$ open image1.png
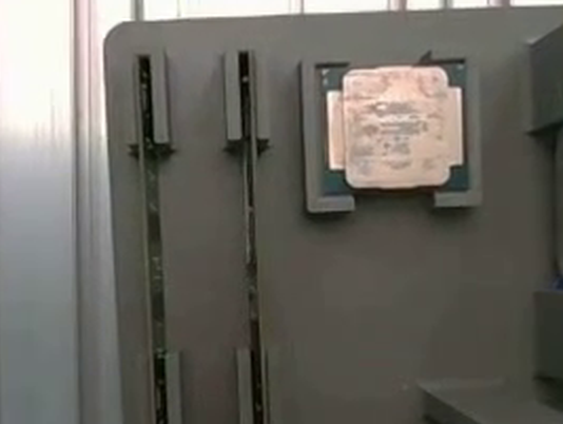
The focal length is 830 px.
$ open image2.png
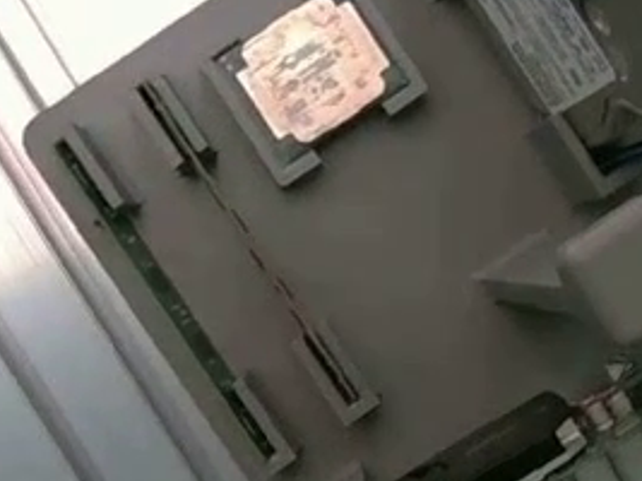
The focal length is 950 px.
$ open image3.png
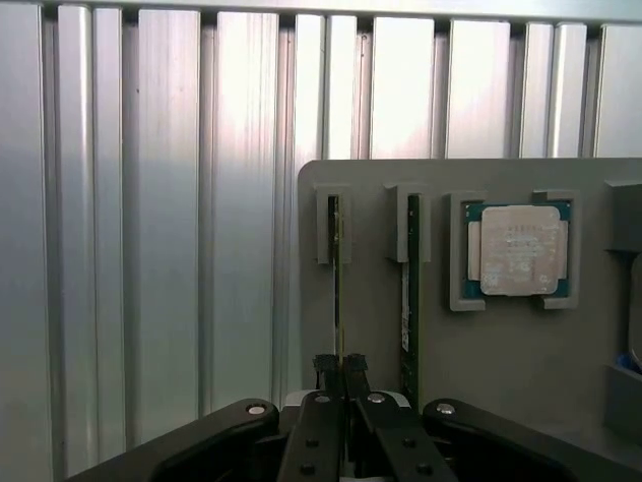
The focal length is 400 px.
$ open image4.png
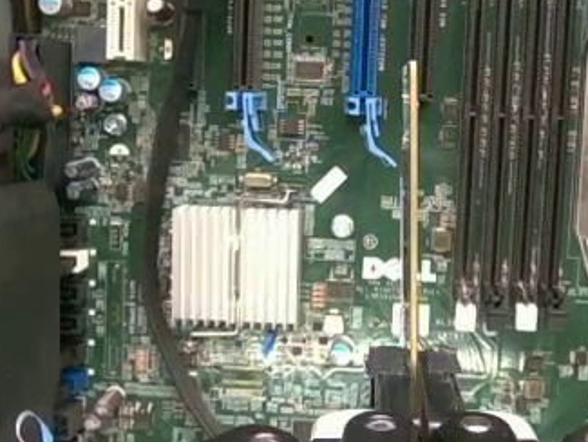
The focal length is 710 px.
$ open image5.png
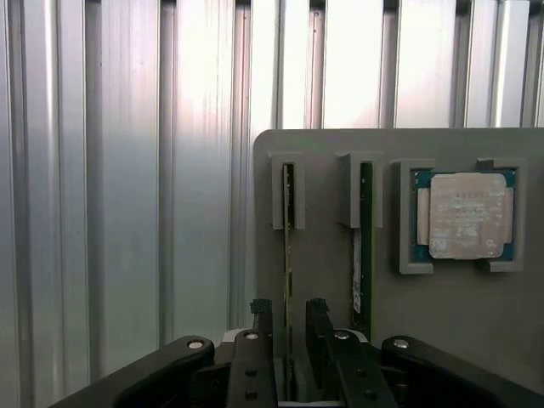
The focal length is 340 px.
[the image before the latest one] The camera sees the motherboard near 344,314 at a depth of 262 millimetres.
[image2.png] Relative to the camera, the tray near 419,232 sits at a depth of 359 millimetres.
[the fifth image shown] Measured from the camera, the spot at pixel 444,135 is 177 millimetres away.
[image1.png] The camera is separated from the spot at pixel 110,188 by 319 millimetres.
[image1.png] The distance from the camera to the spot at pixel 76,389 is 315 millimetres.
